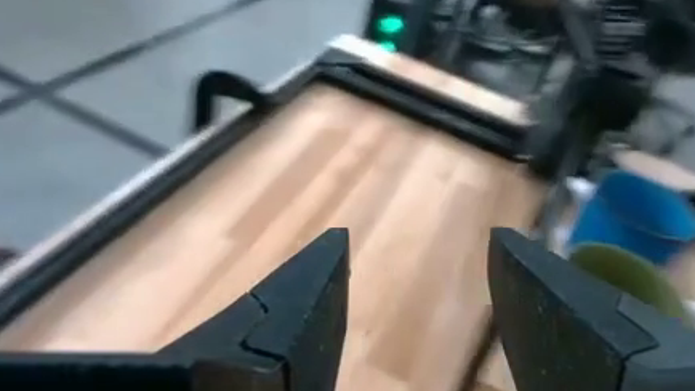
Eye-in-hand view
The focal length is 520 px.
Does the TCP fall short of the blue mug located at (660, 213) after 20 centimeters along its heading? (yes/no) Yes
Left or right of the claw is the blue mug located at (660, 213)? right
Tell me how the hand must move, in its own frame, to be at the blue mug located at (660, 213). 22.6 centimeters right; 13.4 centimeters down; 29.6 centimeters forward
